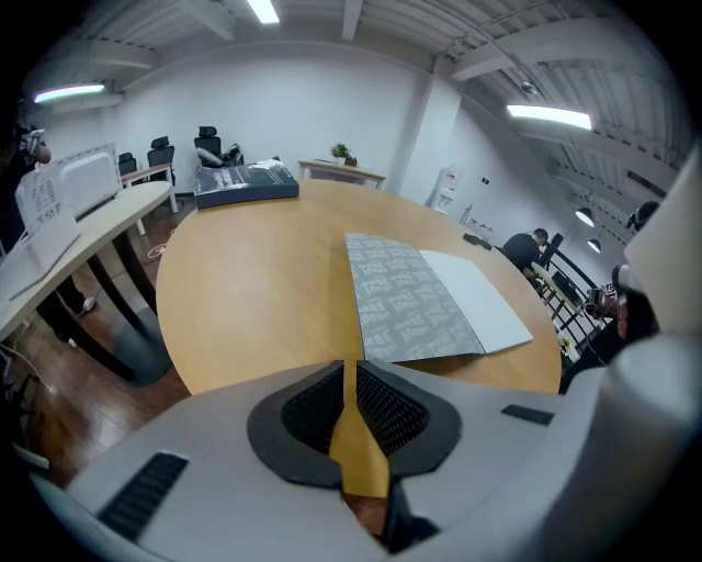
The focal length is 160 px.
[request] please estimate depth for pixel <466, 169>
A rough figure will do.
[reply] 244 cm
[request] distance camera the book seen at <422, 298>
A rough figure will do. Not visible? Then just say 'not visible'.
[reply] 19 cm
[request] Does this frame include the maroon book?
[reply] nope
